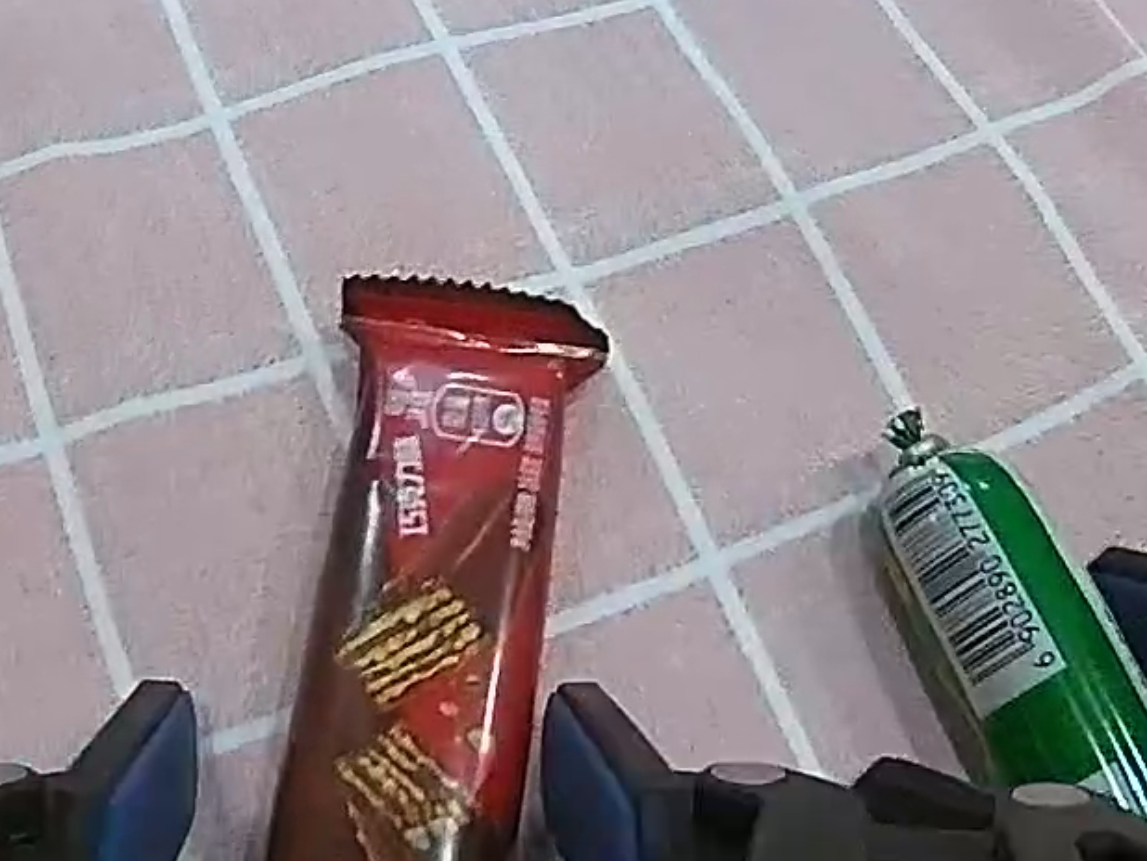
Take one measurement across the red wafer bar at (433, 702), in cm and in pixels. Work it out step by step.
Real size ≈ 2.5 cm
Edges: (302, 682), (535, 719)
Apparent size = √((535 - 302)² + (719 - 682)²) = 236 px
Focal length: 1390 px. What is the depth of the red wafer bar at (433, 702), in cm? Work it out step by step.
Depth = focal length × real size / apparent size = 1390 × 2.5 / 236 = 14.7 cm
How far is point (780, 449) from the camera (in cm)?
17.9
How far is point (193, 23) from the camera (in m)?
0.214
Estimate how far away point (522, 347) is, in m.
0.165
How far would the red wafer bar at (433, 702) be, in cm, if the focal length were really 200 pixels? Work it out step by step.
Depth = focal length × real size / apparent size = 200 × 2.5 / 236 = 2.1 cm
